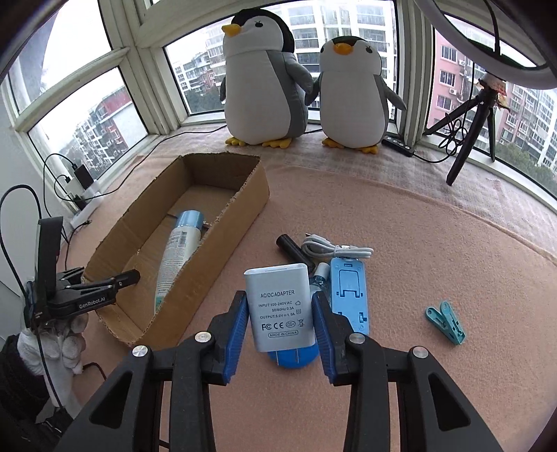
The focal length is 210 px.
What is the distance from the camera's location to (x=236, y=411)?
5.90 inches

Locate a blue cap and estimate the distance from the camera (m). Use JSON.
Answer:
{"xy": [190, 219], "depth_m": 0.264}

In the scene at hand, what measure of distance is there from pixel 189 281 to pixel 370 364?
0.571 ft

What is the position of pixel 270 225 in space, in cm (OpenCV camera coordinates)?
(-1.2, -2.1, 27.4)

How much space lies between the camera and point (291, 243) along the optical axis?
0.769ft

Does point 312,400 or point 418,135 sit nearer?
point 312,400

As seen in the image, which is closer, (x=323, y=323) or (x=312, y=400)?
(x=323, y=323)

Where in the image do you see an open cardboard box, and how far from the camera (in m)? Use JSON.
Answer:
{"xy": [227, 239], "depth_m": 0.229}

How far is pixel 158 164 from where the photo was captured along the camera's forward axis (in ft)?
1.517

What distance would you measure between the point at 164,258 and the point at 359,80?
1.225 ft

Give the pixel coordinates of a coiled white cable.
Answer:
[334, 248]

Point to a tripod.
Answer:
[470, 131]

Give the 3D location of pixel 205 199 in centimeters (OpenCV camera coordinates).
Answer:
(-11.8, -6.6, 32.2)

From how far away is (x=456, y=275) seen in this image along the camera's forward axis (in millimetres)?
186

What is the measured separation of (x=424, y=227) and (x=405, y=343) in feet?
0.493

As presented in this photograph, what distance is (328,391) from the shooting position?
0.152 m

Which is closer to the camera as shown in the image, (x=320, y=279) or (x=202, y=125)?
(x=320, y=279)

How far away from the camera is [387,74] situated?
28.3 cm

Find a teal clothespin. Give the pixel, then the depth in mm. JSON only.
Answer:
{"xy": [445, 322], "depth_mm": 158}

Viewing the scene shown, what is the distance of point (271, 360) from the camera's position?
0.178 meters

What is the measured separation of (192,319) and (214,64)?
62.0 cm

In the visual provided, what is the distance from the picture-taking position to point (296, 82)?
1.014 ft

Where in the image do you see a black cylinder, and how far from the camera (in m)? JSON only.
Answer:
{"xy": [290, 248], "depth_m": 0.230}
